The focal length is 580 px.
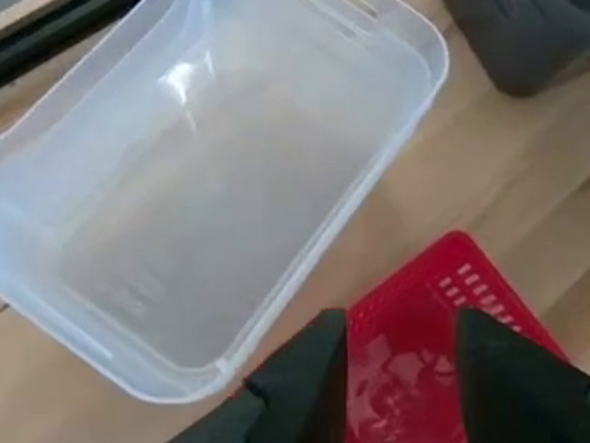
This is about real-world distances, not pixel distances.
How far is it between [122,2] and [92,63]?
0.05 meters

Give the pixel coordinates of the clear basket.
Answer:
[180, 178]

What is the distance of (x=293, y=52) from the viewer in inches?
15.28

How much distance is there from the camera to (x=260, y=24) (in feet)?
1.28

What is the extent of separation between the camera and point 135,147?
14.35 inches

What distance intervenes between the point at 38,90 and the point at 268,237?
0.548ft

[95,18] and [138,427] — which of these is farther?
[95,18]

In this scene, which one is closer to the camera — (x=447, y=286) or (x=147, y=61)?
(x=447, y=286)

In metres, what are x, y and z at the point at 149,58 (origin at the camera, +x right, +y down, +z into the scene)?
(-0.091, -0.103, 0.381)

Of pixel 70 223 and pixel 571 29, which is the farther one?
pixel 70 223

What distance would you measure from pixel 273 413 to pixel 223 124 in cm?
32.0

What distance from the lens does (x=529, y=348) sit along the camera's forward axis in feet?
0.27

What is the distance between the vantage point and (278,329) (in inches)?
13.36

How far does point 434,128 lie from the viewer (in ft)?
1.25

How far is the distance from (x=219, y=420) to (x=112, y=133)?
1.072ft

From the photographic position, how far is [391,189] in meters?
0.37

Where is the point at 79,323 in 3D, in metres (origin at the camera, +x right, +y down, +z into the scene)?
(-0.119, 0.057, 0.335)

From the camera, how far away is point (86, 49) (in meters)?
0.38
